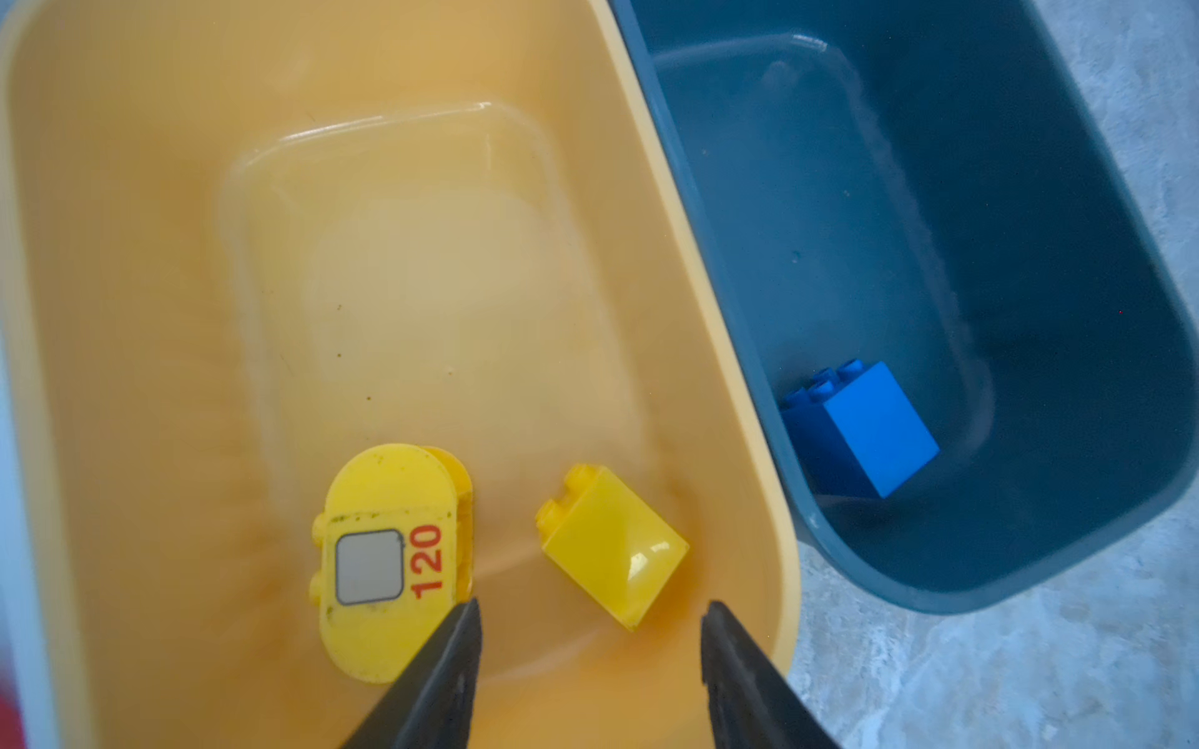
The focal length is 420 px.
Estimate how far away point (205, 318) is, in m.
0.146
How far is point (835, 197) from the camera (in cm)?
20.8
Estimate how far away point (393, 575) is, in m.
0.124
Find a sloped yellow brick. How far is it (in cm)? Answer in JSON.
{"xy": [612, 548], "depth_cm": 13.5}
